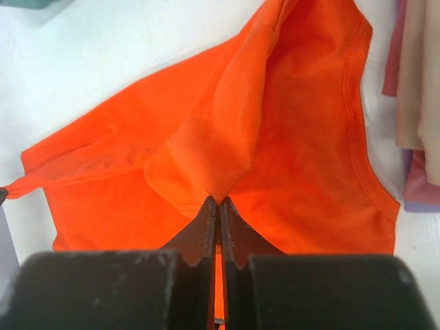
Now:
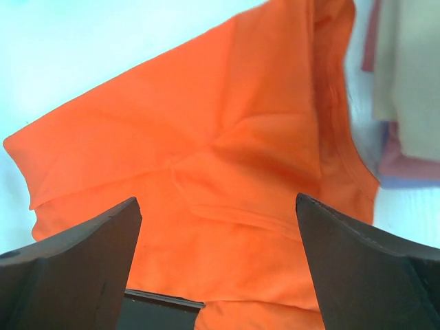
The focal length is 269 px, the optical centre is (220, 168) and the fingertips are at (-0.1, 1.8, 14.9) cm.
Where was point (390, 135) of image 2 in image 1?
[415, 161]
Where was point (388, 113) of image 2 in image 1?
[414, 143]
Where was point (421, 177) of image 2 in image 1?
out of view
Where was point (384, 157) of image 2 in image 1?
[408, 183]
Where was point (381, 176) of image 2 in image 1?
[406, 201]
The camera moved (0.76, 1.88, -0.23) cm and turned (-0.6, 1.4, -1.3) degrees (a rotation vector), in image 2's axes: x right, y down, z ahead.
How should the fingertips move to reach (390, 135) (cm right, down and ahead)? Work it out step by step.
Same point in image 1: (415, 161)
Lens distortion: small
Corrected for the turn = (415, 161) rotated by (0.6, -1.4, 1.3) degrees = (405, 163)
Shift in y = 163 − 135 = 28 px
Pixels from centre = 163 − 168 = -5 px
Depth = (focal length × move down − pixels from centre × move ahead) ÷ shift = (269 × 1.88 − (-5) × (-0.23)) ÷ 28 = (505.72 − 1.15) ÷ 28 = 504.57 ÷ 28 = 18.0 cm
Right of the camera ≈ 11.5 cm
Down from the camera ≈ -2.3 cm
From the fingertips = (right, down, depth) − fingertips = (11.5, -2.3, 18.0) − (-0.1, 1.8, 14.9) = (11.6, -4.1, 3.1) cm
Between the fingers? no
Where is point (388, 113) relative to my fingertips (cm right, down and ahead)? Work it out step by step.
Same point in image 1: (414, 143)
Lens distortion: small
Corrected for the turn = (414, 143) rotated by (0.6, -1.4, 1.3) degrees = (405, 145)
Shift in y = 145 − 113 = 32 px
Pixels from centre = 145 − 168 = -23 px
Depth = (focal length × move down − pixels from centre × move ahead) ÷ shift = (269 × 1.88 − (-23) × (-0.23)) ÷ 32 = (505.72 − 5.29) ÷ 32 = 500.43 ÷ 32 = 15.6 cm
Right of the camera = (x − centre x) × depth ÷ focal length = (388 − 220) × 15.6 ÷ 269 = 9.7 cm
Down from the camera = (y − centre y) × depth ÷ focal length = (113 − 168) × 15.6 ÷ 269 = -3.2 cm
From the fingertips = (right, down, depth) − fingertips = (9.7, -3.2, 15.6) − (-0.1, 1.8, 14.9) = (9.8, -5.0, 0.7) cm
Between the fingers? no
